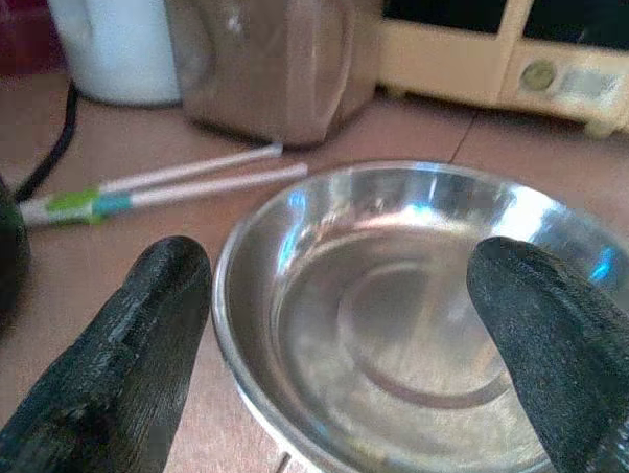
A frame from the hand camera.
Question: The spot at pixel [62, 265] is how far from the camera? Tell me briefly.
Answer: Somewhere near 195 millimeters.

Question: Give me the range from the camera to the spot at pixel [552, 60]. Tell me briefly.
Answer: The spot at pixel [552, 60] sits about 267 millimeters away.

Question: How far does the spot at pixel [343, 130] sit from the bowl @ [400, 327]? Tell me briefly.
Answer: Approximately 174 millimeters.

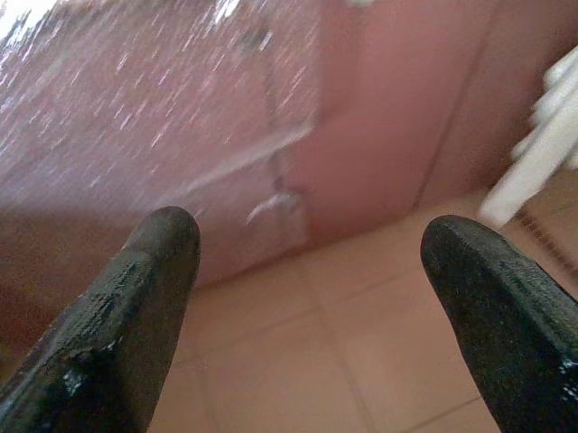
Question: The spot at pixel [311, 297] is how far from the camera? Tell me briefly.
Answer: Somewhere near 865 millimeters.

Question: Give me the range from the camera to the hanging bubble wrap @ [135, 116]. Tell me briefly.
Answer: The hanging bubble wrap @ [135, 116] sits about 379 millimeters away.

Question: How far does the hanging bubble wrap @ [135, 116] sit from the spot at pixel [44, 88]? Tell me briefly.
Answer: Approximately 82 millimeters.

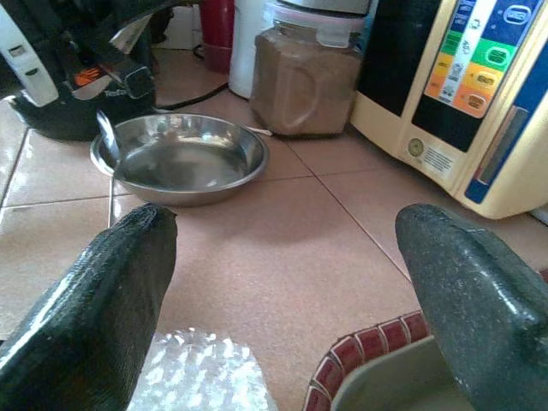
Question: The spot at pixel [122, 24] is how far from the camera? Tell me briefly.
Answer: Somewhere near 207 millimeters.

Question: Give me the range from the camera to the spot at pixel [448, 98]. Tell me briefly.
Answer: The spot at pixel [448, 98] sits about 318 millimeters away.

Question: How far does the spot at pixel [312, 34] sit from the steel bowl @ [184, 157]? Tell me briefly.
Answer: Approximately 193 millimeters.

